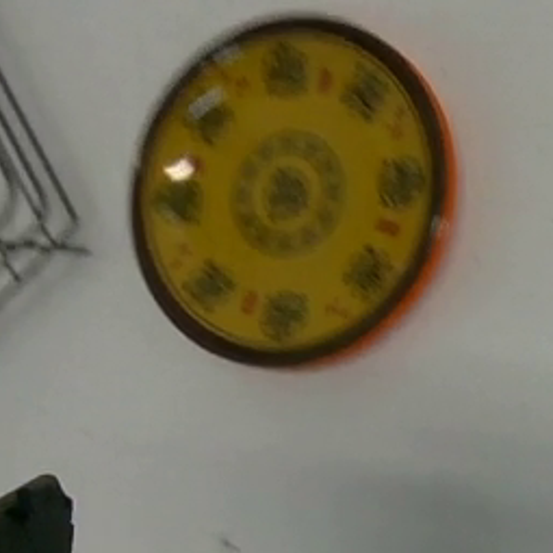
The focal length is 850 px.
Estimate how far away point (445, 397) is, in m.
0.349
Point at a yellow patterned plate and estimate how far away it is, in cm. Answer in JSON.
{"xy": [296, 157], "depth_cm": 36.9}
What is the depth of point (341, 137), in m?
0.361
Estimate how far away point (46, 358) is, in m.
0.435
